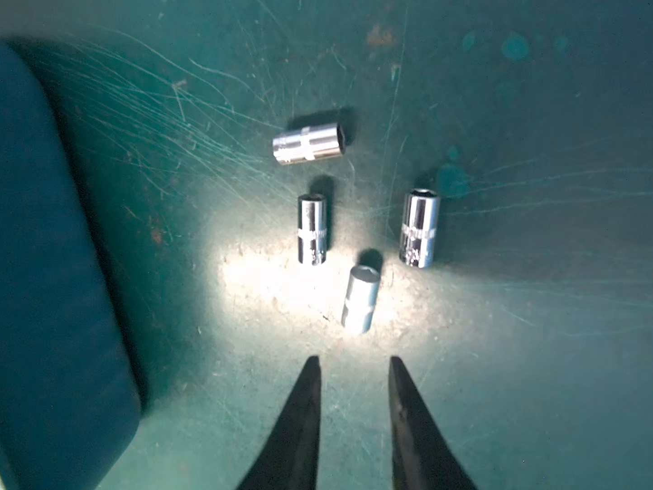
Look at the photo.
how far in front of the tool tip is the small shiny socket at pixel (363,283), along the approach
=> Around 33 mm
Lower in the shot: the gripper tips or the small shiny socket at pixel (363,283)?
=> The gripper tips
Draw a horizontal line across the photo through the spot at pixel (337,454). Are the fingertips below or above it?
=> Above
